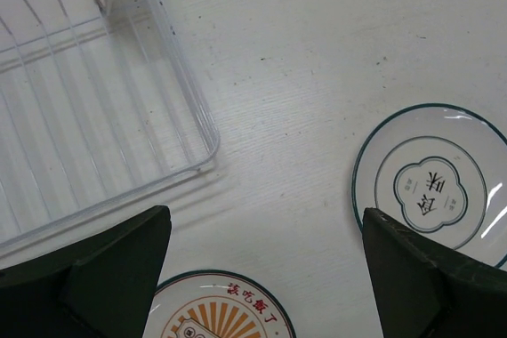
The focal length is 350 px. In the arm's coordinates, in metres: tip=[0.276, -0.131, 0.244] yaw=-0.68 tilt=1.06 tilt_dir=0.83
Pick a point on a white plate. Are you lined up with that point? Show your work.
White plate: at (437, 167)
Spot straight below the gripper: (250, 227)
Gap right in the picture: about 0.212 m
Gap up in the picture: about 0.069 m
Picture right, in the arm's axes = (cos(yaw), sin(yaw)) = (cos(-0.68), sin(-0.68)) = (0.778, -0.629)
Picture up, in the arm's axes = (-sin(yaw), cos(yaw)) = (0.629, 0.778)
Move = gap right * picture right + gap up * picture up = 0.212 * (0.778, -0.629) + 0.069 * (0.629, 0.778) = (0.208, -0.080) m
Target = tip + move = (0.276, -0.131) + (0.208, -0.080) = (0.484, -0.211) m
Length of the move = sqrt(0.208^2 + (-0.080)^2) = 0.223 m
Lined up (within 0.02 m)? 0.223 >= 0.02, so no
